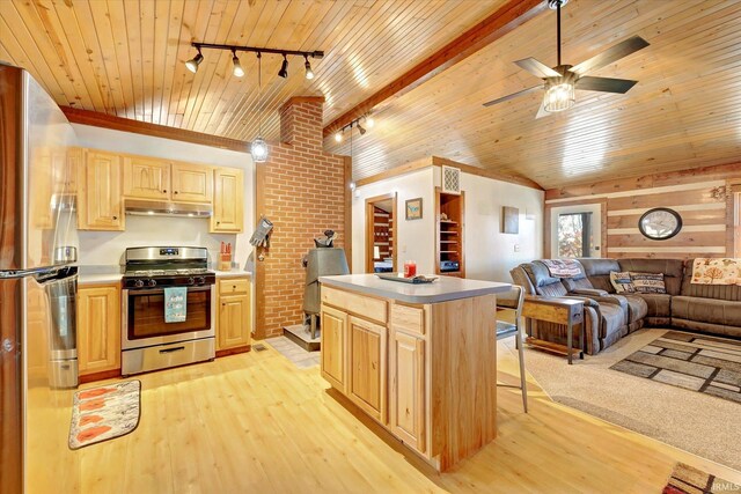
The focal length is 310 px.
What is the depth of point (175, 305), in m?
3.076
